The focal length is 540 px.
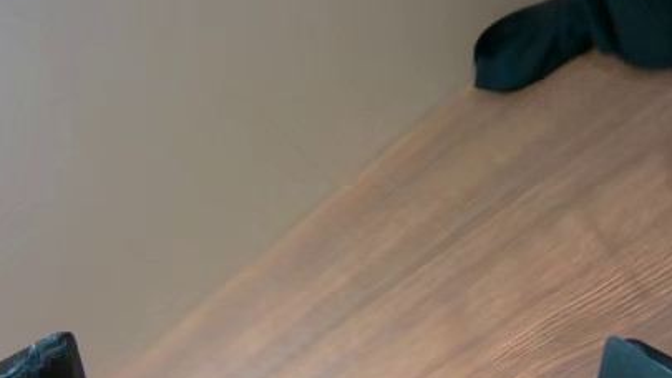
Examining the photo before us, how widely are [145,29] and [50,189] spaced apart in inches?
8.86

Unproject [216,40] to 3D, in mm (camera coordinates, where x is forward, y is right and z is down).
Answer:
(557, -124, -155)

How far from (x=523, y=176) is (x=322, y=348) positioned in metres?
0.215

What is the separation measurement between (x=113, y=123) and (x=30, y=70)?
0.095 m

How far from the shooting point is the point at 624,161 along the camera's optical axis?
34.8 cm

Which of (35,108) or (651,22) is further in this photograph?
(35,108)

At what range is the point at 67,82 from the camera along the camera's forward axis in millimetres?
566

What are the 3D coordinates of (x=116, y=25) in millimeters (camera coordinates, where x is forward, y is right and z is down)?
(542, -221, -165)

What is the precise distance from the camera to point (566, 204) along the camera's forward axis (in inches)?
14.14

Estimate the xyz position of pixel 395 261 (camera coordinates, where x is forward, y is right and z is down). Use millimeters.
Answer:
(462, 52, 61)

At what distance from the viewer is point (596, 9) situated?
0.434 m

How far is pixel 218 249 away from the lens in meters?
0.683

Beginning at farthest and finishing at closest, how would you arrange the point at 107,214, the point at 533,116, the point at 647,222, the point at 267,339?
the point at 107,214 > the point at 267,339 > the point at 533,116 > the point at 647,222

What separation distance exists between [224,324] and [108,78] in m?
0.298

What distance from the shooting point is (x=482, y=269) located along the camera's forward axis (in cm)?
37.9

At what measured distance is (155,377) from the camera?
66.7cm

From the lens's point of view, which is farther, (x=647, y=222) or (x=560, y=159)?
(x=560, y=159)

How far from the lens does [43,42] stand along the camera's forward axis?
54.5 centimetres

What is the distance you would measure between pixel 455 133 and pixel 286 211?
0.235 meters

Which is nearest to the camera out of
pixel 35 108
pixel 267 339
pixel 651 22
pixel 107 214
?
pixel 651 22

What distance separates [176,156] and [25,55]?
18.1cm

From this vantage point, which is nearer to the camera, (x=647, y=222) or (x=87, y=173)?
(x=647, y=222)

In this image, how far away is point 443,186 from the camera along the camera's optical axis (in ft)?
1.607
